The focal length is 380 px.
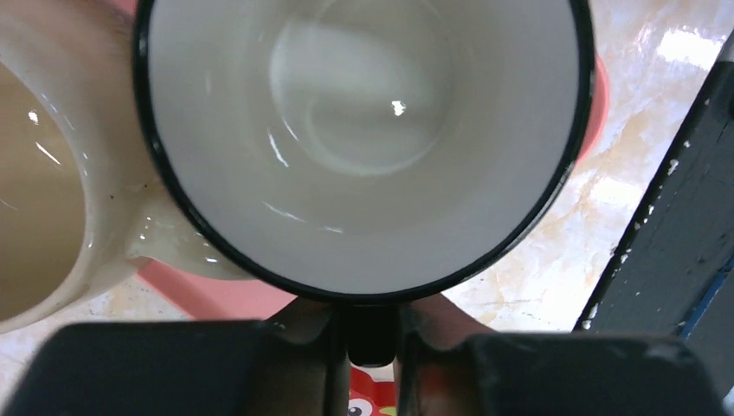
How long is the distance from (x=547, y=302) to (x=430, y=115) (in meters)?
0.149

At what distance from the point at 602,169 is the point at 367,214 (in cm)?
14.5

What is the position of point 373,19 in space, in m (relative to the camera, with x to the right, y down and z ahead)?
(0.000, -0.062, 0.122)

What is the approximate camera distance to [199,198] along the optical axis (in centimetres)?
8.6

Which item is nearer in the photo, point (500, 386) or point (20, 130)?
point (500, 386)

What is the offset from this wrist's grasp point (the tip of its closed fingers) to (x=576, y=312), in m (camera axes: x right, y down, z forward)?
(0.120, 0.042, 0.070)

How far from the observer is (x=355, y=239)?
0.097 m

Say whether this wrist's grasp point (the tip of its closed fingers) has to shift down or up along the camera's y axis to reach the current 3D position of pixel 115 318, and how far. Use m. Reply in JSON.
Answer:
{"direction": "down", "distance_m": 0.040}

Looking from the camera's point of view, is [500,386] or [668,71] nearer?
[500,386]

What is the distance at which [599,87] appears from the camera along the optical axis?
6.43 inches

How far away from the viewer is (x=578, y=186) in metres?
0.190

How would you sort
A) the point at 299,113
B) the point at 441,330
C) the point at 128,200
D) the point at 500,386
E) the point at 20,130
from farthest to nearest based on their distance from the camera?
the point at 20,130, the point at 299,113, the point at 128,200, the point at 441,330, the point at 500,386

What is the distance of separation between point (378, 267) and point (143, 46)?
0.070 meters

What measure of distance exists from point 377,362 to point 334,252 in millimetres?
36

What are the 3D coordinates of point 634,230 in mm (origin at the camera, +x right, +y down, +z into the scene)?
(142, 12, 200)

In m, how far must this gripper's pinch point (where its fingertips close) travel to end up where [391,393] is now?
0.116

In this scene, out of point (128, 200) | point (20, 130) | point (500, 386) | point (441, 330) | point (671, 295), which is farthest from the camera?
point (671, 295)

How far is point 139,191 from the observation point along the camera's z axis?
0.097 meters

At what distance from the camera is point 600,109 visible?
0.164 m

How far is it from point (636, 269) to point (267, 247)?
0.696 ft

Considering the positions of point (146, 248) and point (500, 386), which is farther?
point (146, 248)

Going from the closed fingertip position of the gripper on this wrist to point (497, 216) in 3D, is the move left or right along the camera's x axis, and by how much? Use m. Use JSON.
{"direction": "right", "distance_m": 0.030}

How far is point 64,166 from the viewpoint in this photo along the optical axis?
0.531ft

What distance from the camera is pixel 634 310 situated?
0.717 ft

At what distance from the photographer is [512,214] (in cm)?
8.7

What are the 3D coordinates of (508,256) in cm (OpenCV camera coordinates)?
(7.3, 2.7, 20.2)

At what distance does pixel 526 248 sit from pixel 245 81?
0.534 feet
